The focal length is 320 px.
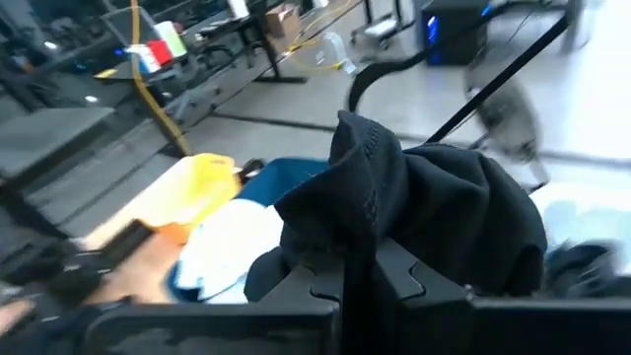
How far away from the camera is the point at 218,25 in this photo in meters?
2.816

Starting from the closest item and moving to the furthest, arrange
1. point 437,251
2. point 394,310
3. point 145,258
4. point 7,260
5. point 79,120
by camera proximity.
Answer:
point 394,310 → point 437,251 → point 7,260 → point 145,258 → point 79,120

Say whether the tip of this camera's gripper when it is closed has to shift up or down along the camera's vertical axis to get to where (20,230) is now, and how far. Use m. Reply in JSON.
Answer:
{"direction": "down", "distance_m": 0.072}

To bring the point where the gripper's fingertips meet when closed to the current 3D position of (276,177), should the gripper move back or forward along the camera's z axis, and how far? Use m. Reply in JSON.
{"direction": "forward", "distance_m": 0.466}

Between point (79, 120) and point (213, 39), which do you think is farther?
point (213, 39)

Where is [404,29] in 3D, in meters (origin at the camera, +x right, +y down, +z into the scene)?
(0.884, -1.560, 3.322)

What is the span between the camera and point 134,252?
69.4 cm

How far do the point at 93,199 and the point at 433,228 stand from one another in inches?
122.95

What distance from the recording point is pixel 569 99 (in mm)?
2019

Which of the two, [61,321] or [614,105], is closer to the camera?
[61,321]

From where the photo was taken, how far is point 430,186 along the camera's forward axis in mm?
113

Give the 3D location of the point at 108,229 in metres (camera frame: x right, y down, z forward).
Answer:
(-0.525, 0.127, 0.786)

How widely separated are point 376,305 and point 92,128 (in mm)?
1295

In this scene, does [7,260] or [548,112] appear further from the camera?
[548,112]

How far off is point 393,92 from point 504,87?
125.8cm

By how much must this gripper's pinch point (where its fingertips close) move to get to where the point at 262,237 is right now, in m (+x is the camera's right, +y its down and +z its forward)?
(-0.085, 0.058, 0.308)

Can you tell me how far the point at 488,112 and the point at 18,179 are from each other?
1.834m

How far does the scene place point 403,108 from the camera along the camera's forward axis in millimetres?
2407

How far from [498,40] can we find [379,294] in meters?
3.122

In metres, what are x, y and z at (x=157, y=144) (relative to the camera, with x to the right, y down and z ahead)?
(-1.574, -0.327, 3.067)

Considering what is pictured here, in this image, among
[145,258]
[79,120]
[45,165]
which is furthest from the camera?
[79,120]

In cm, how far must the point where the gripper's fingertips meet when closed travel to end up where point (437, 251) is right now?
3.7

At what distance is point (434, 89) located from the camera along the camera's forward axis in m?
2.492

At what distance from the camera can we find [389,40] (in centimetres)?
330.4

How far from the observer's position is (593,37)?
8.170ft

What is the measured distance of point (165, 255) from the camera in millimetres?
662

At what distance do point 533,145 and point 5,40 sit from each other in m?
4.518
